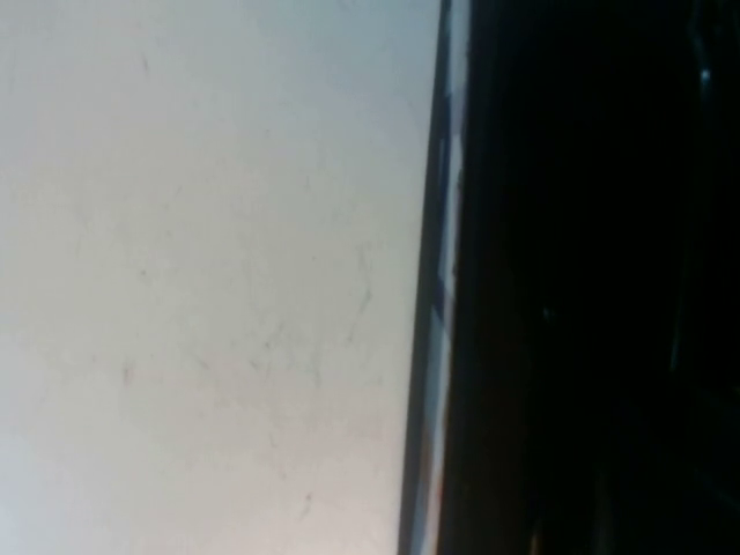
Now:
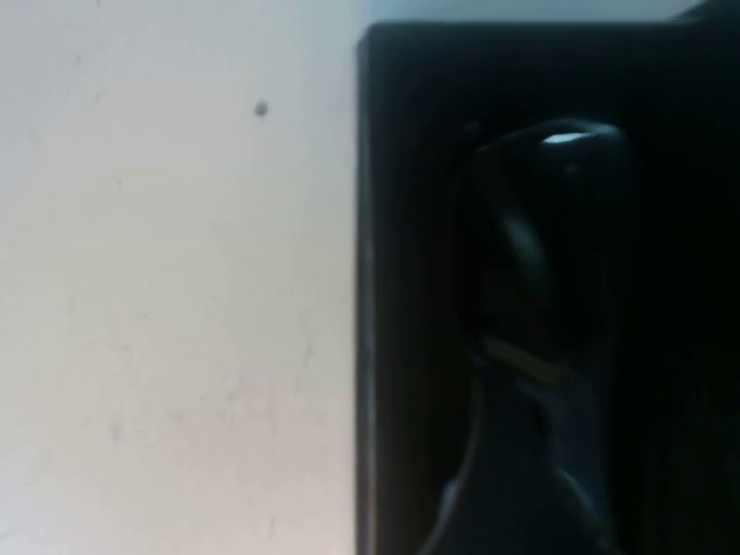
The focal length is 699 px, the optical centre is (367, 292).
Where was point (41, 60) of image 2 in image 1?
out of view
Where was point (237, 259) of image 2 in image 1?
[283, 170]
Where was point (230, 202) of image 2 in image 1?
[279, 98]
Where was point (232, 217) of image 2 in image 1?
[281, 117]
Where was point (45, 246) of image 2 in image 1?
[52, 137]
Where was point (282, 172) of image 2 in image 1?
[346, 64]
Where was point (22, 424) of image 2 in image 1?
[17, 348]
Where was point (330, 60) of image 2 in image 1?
out of view
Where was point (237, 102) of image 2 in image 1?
out of view
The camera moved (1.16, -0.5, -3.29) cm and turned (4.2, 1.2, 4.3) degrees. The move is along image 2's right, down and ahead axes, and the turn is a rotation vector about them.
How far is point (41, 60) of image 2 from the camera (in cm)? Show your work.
In image 1: out of view, so can't triangulate
Depth by eye ~ 18.1 cm
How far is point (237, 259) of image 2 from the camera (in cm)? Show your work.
In image 1: (283, 170)
Lens distortion: small
Corrected for the turn = (283, 170) rotated by (-4.2, -1.2, -4.3) degrees = (262, 229)
Shift in y = 229 - 259 = -30 px
Pixels from centre = 229 - 292 = -63 px
Depth = (focal length * move down - pixels from centre * move ahead) / shift = (699 * (-0.5) - (-63) * (-3.29)) / (-30) = (-349.5 - 207.27) / (-30) = -556.77 / (-30) = 18.6 cm
